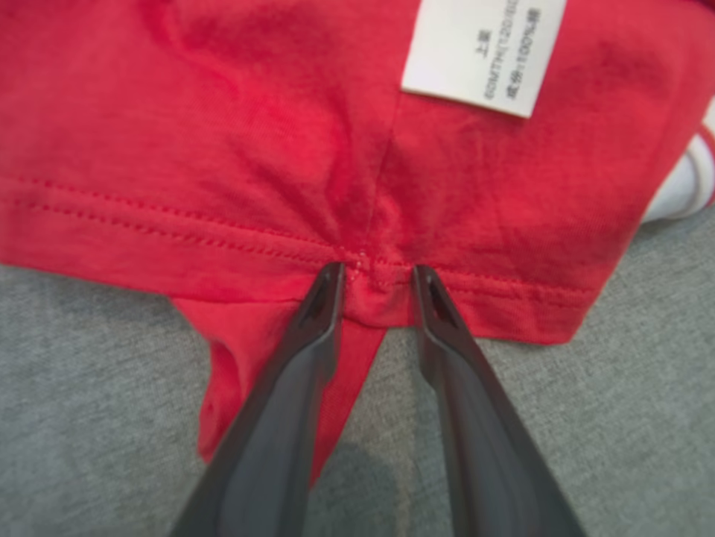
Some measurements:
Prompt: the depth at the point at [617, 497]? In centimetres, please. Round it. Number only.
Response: 9

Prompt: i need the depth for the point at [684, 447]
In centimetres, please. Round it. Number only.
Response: 9

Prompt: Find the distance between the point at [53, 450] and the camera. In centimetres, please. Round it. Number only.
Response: 8

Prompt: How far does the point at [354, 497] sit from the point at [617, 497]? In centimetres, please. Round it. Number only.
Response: 7

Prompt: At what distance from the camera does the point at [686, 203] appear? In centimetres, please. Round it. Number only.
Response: 8

